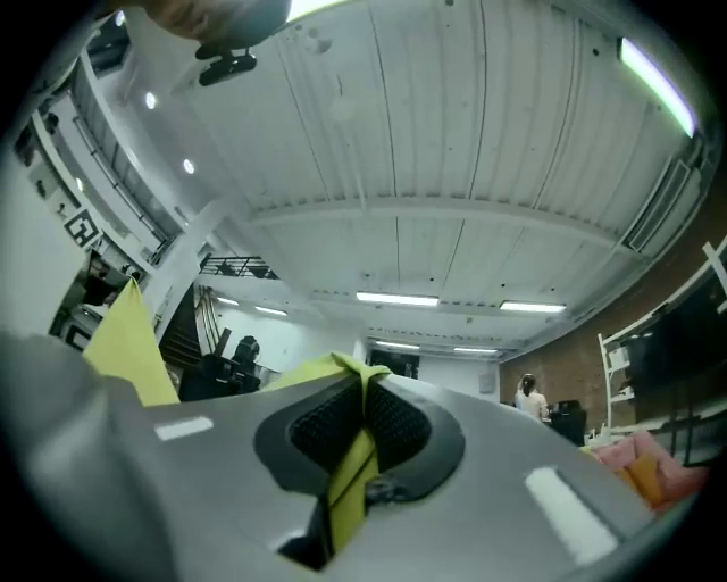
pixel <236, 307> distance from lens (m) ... 4.93
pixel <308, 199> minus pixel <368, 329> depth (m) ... -3.11
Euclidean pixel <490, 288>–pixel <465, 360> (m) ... 3.76
